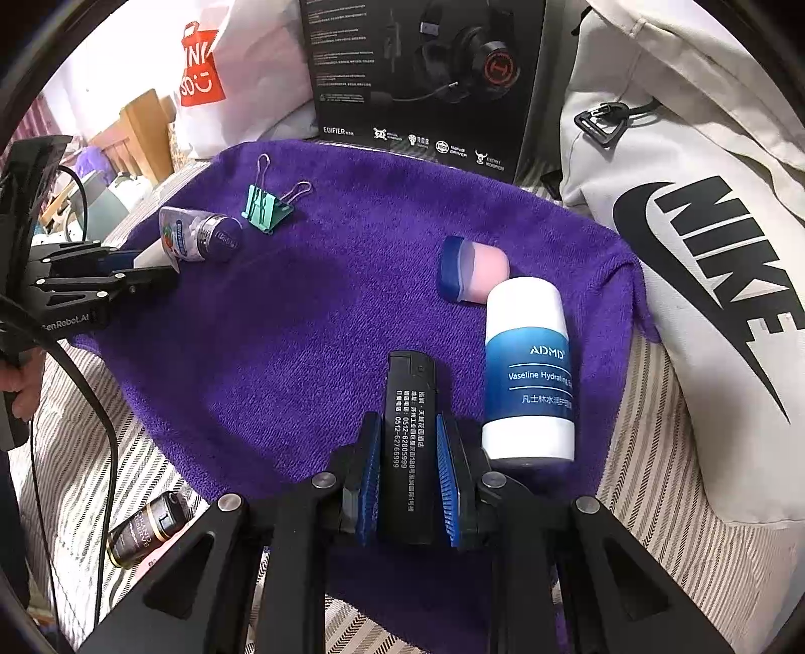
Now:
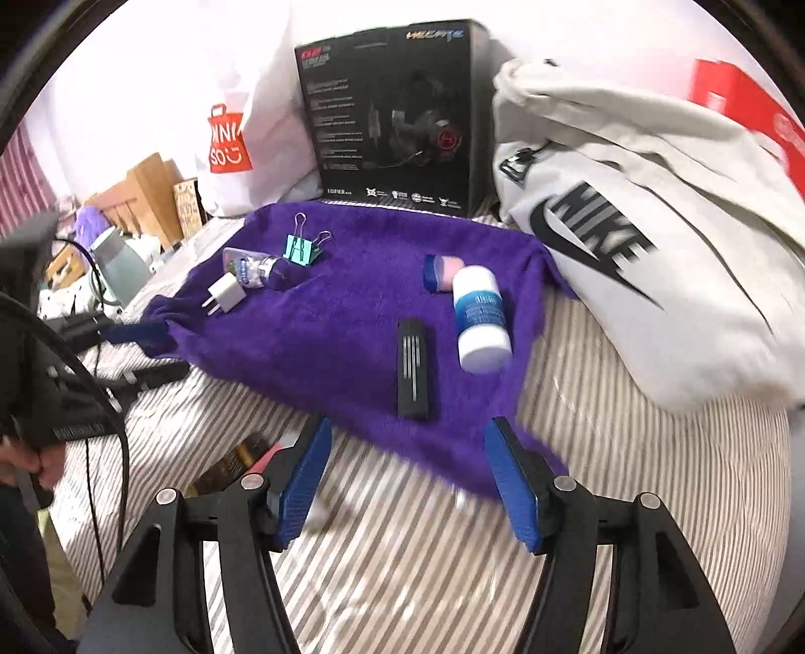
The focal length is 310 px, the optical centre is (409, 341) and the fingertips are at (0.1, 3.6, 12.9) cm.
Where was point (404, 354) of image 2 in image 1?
[396, 420]
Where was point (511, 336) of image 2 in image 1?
[577, 423]
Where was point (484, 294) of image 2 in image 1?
[547, 342]
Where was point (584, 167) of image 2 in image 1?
[714, 154]
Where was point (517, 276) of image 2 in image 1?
[589, 298]
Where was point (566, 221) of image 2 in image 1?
[680, 229]
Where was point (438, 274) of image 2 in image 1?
[464, 272]
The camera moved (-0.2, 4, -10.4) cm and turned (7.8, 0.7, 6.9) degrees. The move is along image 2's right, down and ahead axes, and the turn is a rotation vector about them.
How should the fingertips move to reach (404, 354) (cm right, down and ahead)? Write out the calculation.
In image 1: (396, 420)
Lens distortion: small
Without the rotation = (396, 420) rotated by (-7.8, -0.7, -6.9) degrees = (404, 468)
Disparity in y = 468 − 354 = 114 px
Pixels from centre = 468 − 341 = 127 px
Depth = (focal length × move down − pixels from centre × move ahead) / disparity = (310 × 4 − 127 × (-10.4)) / 114 = (1240 − (-1320.8)) / 114 = 2560.8 / 114 = 22.5 cm
Right of the camera = (x − centre x) × depth / focal length = (404 − 409) × 22.5 / 310 = -0.4 cm
Down from the camera = (y − centre y) × depth / focal length = (354 − 341) × 22.5 / 310 = 0.9 cm
Offset = (right, down, depth) − fingertips = (-0.4, 0.9, 22.5) − (0.1, 3.6, 12.9) = (-0.5, -2.7, 9.6) cm
Between the fingers? no
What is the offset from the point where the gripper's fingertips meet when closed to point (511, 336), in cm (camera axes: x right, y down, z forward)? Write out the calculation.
In image 1: (577, 423)
Lens distortion: significant, but it mostly cancels in the depth
Without the rotation = (577, 423) rotated by (-7.8, -0.7, -6.9) degrees = (591, 447)
Disparity in y = 447 − 336 = 111 px
Pixels from centre = 447 − 341 = 106 px
Depth = (focal length × move down − pixels from centre × move ahead) / disparity = (310 × 4 − 106 × (-10.4)) / 111 = (1240 − (-1102.4)) / 111 = 2342.4 / 111 = 21.1 cm
Right of the camera ≈ 7.3 cm
Down from the camera ≈ -0.4 cm
Offset = (right, down, depth) − fingertips = (7.3, -0.4, 21.1) − (0.1, 3.6, 12.9) = (7.2, -4.0, 8.2) cm
Between the fingers? no
